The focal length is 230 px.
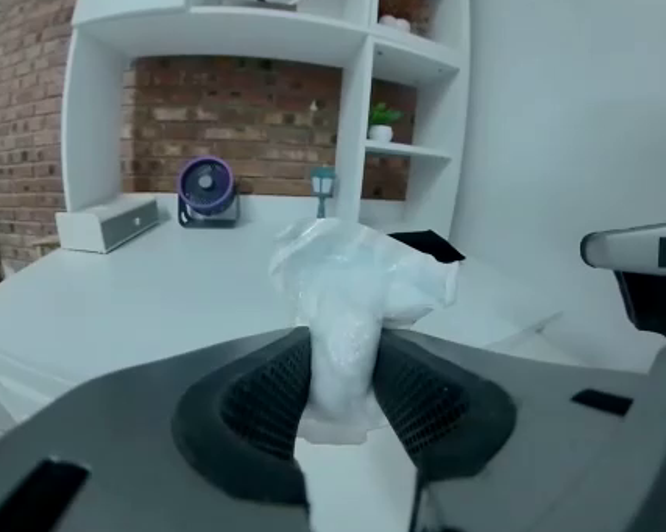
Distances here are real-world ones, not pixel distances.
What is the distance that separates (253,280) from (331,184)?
0.348 meters

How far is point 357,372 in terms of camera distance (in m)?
0.096

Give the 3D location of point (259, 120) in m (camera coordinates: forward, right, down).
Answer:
(0.643, -0.242, -0.456)

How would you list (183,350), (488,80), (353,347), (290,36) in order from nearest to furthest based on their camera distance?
(353,347) → (183,350) → (290,36) → (488,80)

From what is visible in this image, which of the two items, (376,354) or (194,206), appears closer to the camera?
(376,354)

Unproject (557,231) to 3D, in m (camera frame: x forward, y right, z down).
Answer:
(0.460, 0.571, -0.058)

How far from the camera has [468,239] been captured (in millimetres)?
768

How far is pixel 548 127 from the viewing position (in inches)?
16.19

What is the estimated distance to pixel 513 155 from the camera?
21.11 inches

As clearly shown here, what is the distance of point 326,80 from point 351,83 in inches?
8.44

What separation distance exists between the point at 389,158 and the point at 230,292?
2.408 feet

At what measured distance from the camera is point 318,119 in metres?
0.685

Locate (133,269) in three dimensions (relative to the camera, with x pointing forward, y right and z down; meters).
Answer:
(0.364, -0.363, 0.022)

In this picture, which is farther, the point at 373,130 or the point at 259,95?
the point at 259,95

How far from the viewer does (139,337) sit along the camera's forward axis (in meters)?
0.244

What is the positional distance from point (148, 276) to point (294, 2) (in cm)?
68.3

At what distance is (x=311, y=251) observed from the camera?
0.107 meters

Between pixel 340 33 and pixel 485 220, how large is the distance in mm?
696

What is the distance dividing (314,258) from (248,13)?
543 millimetres

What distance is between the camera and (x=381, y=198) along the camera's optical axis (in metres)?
0.870

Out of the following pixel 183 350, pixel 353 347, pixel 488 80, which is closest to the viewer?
pixel 353 347

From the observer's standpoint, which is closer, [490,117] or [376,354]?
[376,354]

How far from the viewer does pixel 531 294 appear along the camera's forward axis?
400 mm
